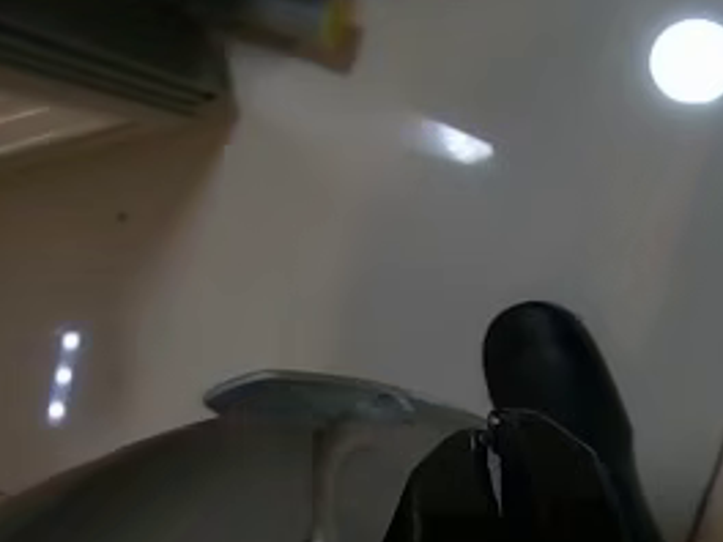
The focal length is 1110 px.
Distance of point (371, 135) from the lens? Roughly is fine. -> 0.65 m from the camera.
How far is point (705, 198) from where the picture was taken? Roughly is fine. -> 0.61 m from the camera.
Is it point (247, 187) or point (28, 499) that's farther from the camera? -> The farther one is point (247, 187).
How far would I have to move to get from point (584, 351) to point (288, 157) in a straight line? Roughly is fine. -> ~0.21 m
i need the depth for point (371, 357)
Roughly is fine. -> Its depth is about 0.66 m.
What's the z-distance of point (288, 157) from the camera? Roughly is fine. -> The depth is 0.67 m.
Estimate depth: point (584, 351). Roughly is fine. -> Its depth is about 0.61 m.
